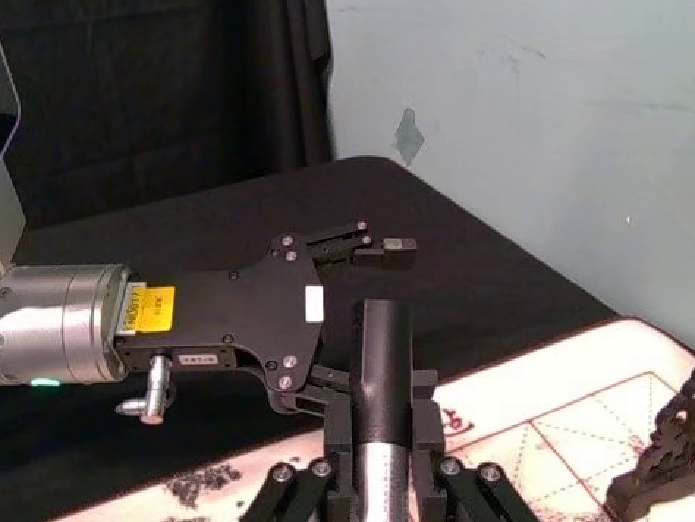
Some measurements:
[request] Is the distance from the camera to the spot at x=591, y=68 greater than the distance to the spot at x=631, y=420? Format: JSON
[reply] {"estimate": true}
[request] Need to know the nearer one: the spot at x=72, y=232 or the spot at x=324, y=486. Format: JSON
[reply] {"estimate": "spot at x=324, y=486"}
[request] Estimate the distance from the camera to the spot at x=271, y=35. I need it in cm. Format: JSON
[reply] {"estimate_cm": 78.3}
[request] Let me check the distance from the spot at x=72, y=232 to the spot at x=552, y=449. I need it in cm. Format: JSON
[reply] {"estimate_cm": 53.9}
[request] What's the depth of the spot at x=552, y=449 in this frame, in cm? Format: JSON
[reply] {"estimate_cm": 34.6}
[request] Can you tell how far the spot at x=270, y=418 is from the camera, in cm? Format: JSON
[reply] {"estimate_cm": 38.5}
